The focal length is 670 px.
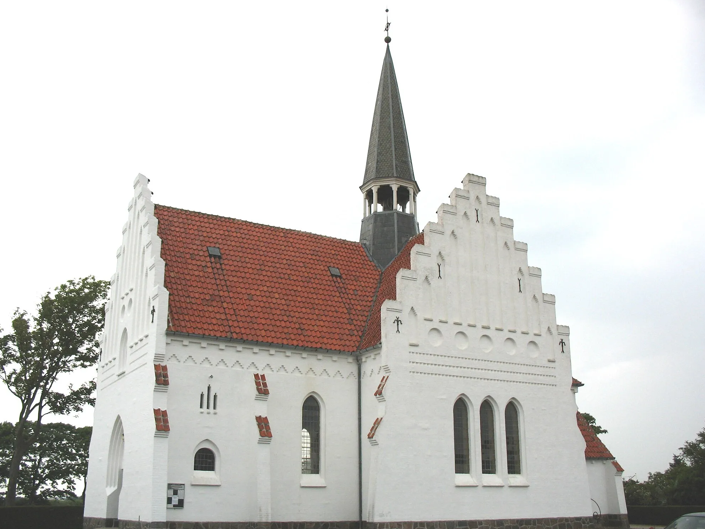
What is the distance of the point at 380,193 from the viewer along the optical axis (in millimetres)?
32627

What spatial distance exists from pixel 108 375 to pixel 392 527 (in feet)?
41.9

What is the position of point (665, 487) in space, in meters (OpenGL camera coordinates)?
(20.53, -14.67, -43.94)

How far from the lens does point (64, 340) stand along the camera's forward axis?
35135mm

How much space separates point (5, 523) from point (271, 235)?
17.4 m

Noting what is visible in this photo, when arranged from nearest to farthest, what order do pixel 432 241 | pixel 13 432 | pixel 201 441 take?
pixel 201 441
pixel 432 241
pixel 13 432

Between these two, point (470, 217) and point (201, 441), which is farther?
point (470, 217)

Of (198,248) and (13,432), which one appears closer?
(198,248)

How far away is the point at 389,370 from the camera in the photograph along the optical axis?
78.0 ft

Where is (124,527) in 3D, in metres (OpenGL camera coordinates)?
(-7.56, -8.69, -22.17)

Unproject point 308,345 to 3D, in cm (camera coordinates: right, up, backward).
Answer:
(-162, -298, -2462)

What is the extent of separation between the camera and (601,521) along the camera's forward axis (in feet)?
90.1

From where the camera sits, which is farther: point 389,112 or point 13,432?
point 13,432

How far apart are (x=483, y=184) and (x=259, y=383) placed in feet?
41.3

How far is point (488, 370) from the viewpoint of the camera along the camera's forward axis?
2605cm

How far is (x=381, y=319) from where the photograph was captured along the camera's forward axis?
24.3 meters

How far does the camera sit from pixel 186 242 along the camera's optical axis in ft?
85.4

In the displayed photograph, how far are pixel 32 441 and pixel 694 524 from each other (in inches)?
1239

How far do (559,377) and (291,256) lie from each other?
1224cm

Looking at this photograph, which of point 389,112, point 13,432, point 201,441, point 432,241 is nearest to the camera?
point 201,441

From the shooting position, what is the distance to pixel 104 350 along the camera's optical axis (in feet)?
91.8

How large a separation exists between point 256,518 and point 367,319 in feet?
29.4

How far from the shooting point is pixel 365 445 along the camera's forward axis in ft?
80.1
